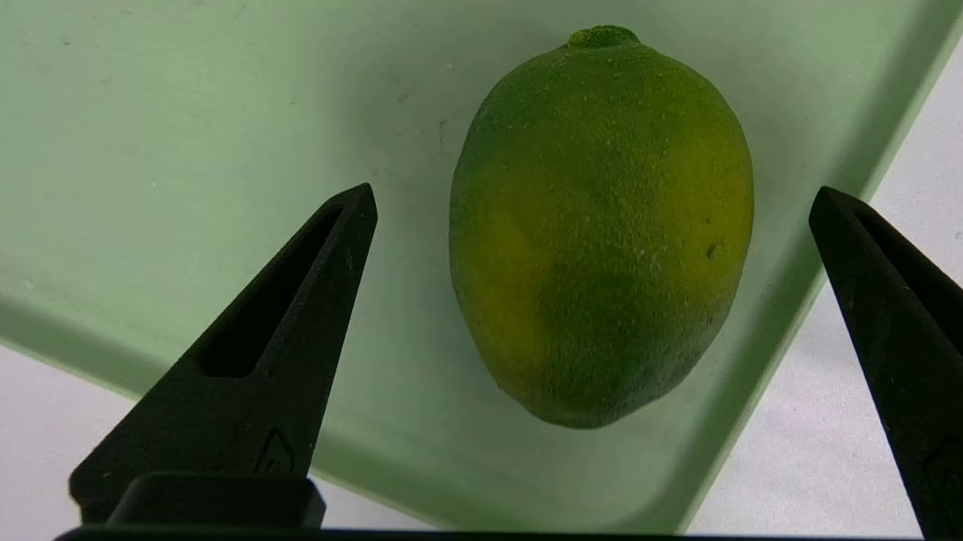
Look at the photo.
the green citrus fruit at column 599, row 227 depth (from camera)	10cm
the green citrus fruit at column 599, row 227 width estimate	6cm
